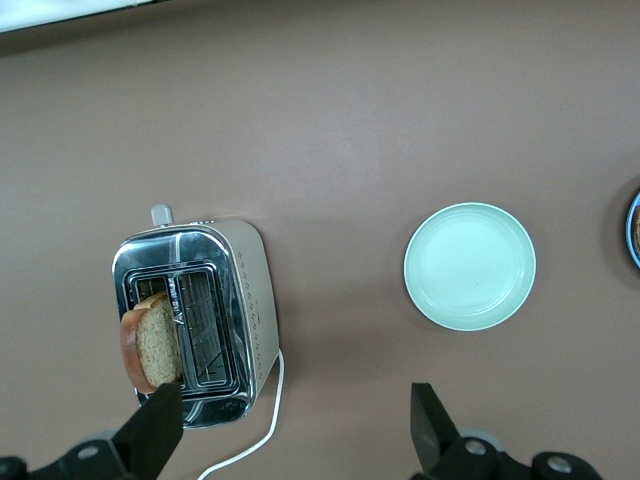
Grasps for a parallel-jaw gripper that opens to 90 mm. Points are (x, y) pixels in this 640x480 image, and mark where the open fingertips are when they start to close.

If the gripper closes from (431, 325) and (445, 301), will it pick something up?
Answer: Yes

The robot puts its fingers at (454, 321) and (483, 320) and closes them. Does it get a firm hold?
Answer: No

